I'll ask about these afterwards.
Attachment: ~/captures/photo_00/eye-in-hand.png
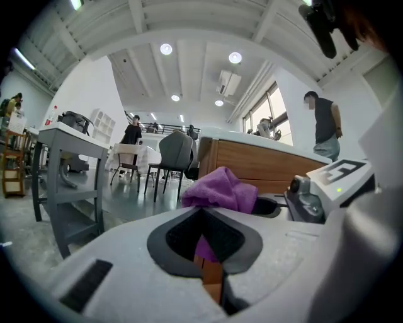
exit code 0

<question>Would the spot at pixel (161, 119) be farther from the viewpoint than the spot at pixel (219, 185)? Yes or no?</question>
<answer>yes</answer>
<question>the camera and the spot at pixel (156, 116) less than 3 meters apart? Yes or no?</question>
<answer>no</answer>
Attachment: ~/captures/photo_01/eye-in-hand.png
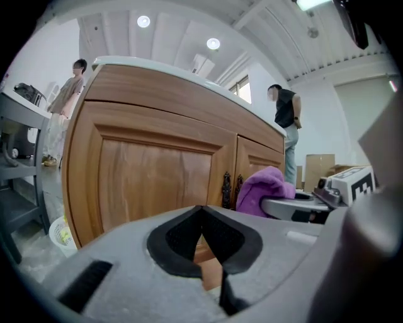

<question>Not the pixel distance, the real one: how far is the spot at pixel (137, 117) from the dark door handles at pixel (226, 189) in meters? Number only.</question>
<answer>0.2</answer>
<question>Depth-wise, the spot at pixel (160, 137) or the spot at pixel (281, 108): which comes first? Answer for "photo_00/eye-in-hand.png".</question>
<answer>spot at pixel (281, 108)</answer>
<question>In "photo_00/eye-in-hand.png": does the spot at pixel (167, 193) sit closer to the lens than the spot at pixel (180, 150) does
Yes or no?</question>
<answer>no</answer>
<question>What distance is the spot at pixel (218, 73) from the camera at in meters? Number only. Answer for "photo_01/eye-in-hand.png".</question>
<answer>3.7</answer>
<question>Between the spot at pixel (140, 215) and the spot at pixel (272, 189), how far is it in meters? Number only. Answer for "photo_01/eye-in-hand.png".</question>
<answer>0.2</answer>
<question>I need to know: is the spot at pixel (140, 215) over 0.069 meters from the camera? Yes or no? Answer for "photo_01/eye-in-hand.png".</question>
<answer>yes</answer>
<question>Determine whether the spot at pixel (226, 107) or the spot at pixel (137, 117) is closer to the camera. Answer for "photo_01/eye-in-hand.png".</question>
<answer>spot at pixel (137, 117)</answer>
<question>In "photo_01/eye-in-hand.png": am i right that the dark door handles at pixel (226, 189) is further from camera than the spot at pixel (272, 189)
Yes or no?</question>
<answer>yes</answer>
